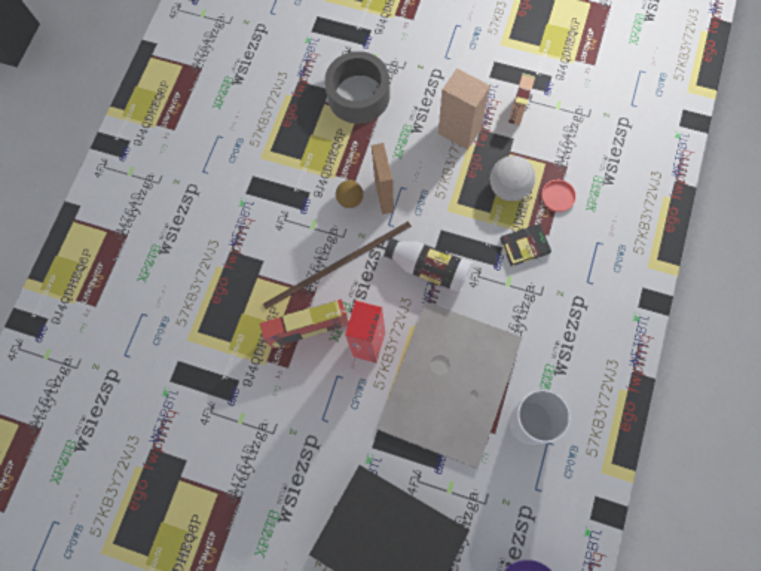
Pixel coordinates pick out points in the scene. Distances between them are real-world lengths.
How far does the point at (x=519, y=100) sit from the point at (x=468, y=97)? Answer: 10.8 cm.
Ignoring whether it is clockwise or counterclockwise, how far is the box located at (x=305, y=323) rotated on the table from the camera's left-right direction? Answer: 17 deg.
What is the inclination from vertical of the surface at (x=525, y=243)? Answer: 90 deg.
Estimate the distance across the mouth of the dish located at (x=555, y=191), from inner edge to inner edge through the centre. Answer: 4.8 cm.
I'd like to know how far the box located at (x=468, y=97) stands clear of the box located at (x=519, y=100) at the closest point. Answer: 4.4 cm.
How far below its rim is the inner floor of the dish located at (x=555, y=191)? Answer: 0.7 cm.
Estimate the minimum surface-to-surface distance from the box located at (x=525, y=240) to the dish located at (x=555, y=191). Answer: 3.2 cm.
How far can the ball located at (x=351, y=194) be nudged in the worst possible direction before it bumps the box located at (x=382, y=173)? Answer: 2.2 cm.
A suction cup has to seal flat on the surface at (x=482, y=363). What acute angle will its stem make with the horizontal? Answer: 90 deg.
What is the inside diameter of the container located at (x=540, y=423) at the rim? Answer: 6.2 cm.
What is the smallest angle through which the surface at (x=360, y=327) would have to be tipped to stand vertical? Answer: 90 deg.
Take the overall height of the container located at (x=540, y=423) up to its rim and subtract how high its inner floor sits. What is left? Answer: 9.6 cm.
